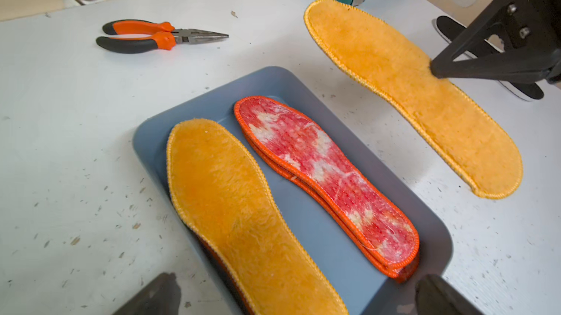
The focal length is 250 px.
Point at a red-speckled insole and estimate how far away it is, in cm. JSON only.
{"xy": [286, 137], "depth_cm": 27.6}
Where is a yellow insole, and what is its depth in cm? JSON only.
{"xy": [368, 49], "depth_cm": 23.7}
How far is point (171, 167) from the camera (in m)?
0.229
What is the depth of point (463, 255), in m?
0.264
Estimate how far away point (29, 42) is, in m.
0.314
